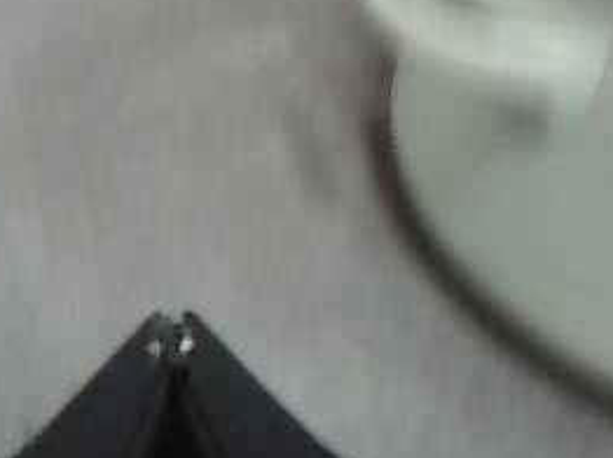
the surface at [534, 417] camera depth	32 cm
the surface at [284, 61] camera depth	44 cm
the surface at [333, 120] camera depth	41 cm
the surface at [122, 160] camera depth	39 cm
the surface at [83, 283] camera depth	34 cm
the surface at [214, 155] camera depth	39 cm
